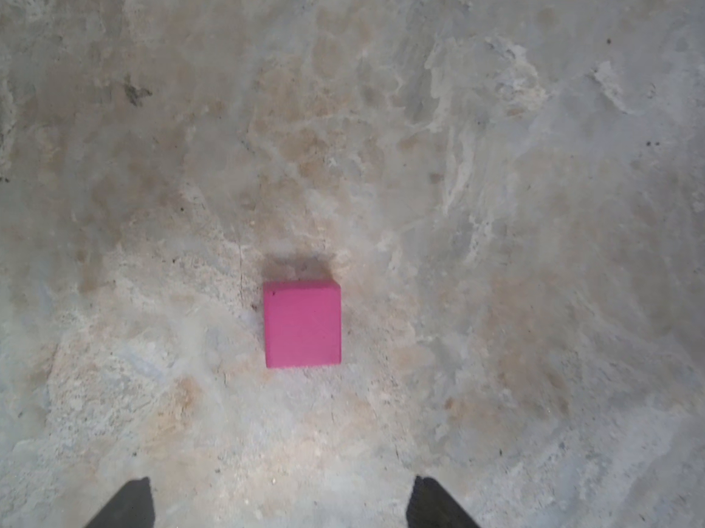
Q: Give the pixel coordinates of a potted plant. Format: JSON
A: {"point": null}
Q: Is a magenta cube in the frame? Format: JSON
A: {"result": true}
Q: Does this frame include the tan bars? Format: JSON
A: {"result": false}
